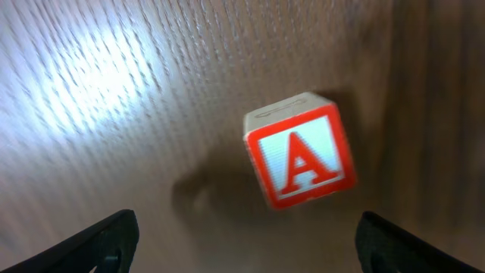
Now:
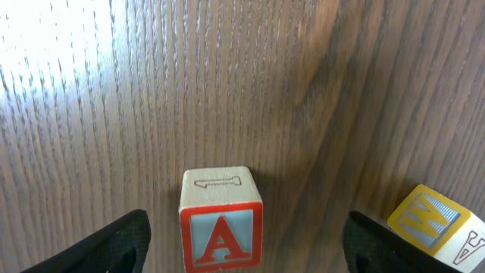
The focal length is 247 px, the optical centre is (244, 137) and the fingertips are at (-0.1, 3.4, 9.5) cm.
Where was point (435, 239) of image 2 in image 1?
out of view
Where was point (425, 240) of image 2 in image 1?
out of view
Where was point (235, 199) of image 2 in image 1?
[302, 111]
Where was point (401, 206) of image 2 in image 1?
out of view
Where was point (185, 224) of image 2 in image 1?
[255, 151]
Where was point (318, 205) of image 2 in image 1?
[412, 113]
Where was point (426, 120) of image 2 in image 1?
out of view
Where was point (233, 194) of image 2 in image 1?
[300, 109]
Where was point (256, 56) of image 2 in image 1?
out of view
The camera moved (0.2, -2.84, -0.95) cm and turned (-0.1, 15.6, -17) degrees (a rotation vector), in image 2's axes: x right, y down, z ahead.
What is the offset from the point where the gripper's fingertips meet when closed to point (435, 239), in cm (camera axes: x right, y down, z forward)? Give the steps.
Same point in image 1: out of view, so can't triangulate
Depth ≈ 11.9 cm
Right of the camera = (x − centre x) × depth / focal length = (435 − 244) × 11.9 / 247 = 9.2 cm
Down from the camera = (y − centre y) × depth / focal length = (239 − 137) × 11.9 / 247 = 4.9 cm
From the fingertips = (right, down, depth) − fingertips = (9.2, 4.9, 11.9) − (-0.1, 3.4, 9.5) = (9.3, 1.5, 2.4) cm
Is that point where the fingertips would close? no
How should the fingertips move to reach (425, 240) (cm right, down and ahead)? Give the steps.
Same point in image 1: out of view, so can't triangulate
Depth ≈ 12.2 cm
Right of the camera ≈ 9.1 cm
Down from the camera ≈ 5.2 cm
From the fingertips = (right, down, depth) − fingertips = (9.1, 5.2, 12.2) − (-0.1, 3.4, 9.5) = (9.2, 1.8, 2.7) cm
Is that point where the fingertips would close? no
